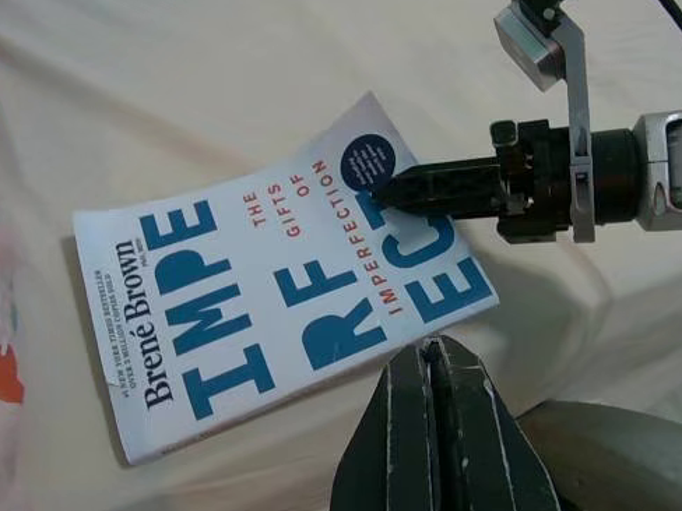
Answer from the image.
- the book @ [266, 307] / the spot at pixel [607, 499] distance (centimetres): 25.0
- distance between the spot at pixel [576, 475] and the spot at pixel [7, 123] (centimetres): 43.7
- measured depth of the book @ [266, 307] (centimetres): 30.1
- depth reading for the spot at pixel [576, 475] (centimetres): 37.7
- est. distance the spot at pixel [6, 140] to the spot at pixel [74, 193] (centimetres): 6.2
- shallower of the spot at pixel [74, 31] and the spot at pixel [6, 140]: spot at pixel [6, 140]
